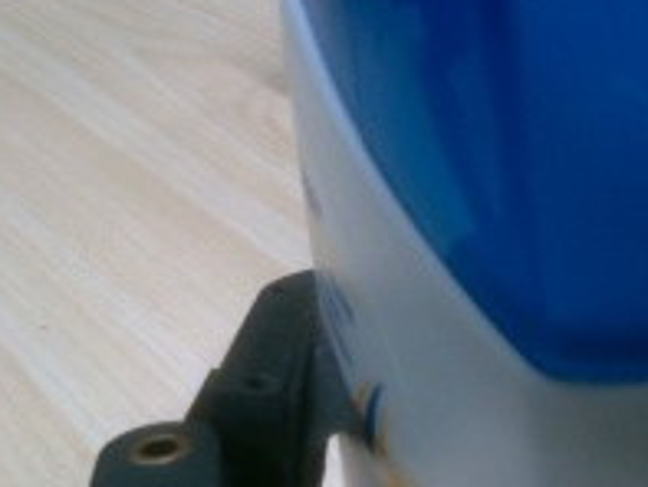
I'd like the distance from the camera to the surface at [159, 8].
The surface at [159, 8] is at a depth of 16.2 inches.
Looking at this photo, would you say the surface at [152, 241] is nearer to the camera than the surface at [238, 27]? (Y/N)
Y
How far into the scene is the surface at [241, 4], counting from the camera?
Looking through the camera, the surface at [241, 4] is about 16.0 inches away.
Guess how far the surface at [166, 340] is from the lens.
The depth at the surface at [166, 340] is 8.9 inches.
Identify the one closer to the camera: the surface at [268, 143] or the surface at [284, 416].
Between the surface at [268, 143] and the surface at [284, 416], the lens is nearest to the surface at [284, 416].
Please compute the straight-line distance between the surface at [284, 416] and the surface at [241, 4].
The surface at [284, 416] and the surface at [241, 4] sit about 14.5 inches from each other.
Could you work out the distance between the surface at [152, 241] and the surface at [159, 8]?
The distance from the surface at [152, 241] to the surface at [159, 8] is 7.9 inches.
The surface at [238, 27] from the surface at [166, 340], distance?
The Euclidean distance from the surface at [238, 27] to the surface at [166, 340] measures 8.5 inches.
